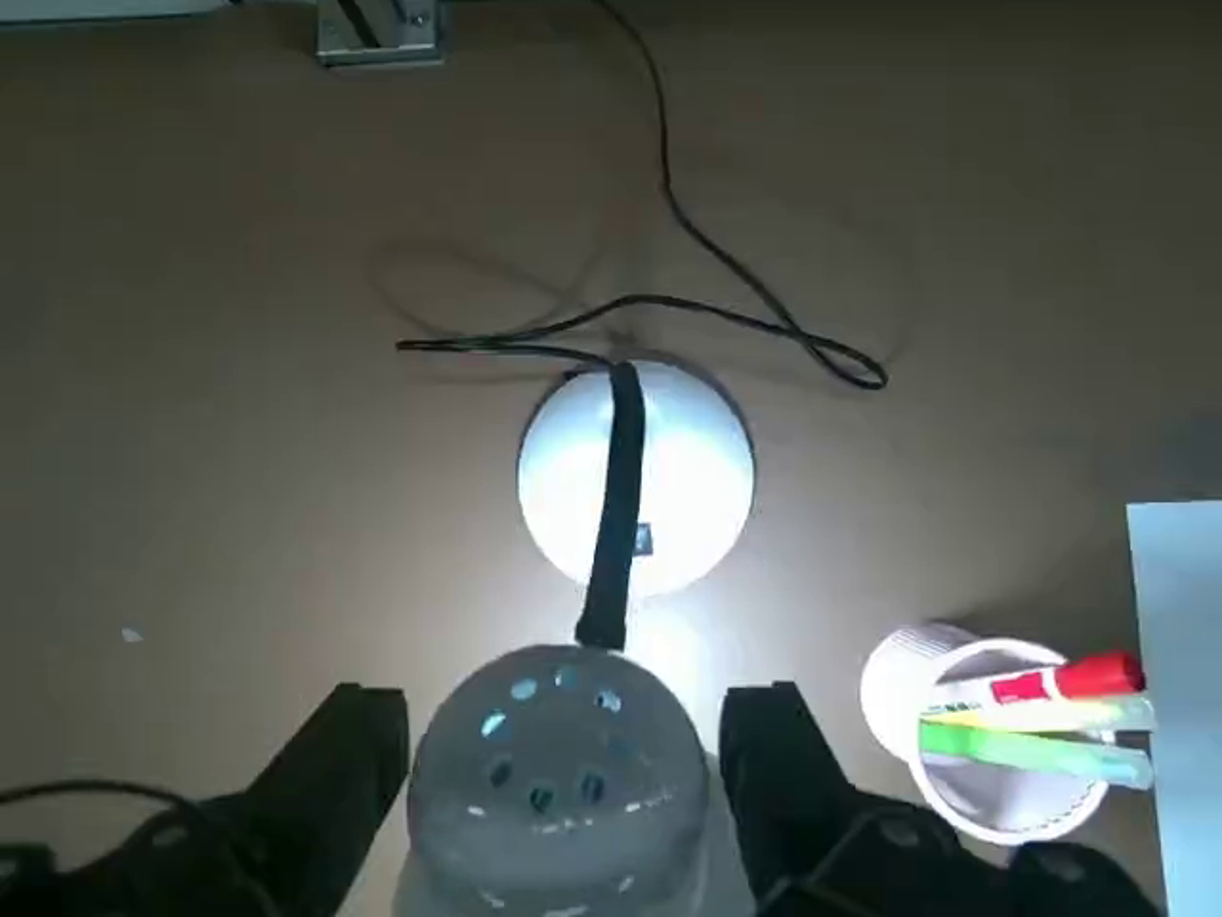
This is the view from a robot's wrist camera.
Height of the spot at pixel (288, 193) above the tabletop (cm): 0
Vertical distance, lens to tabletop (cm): 44
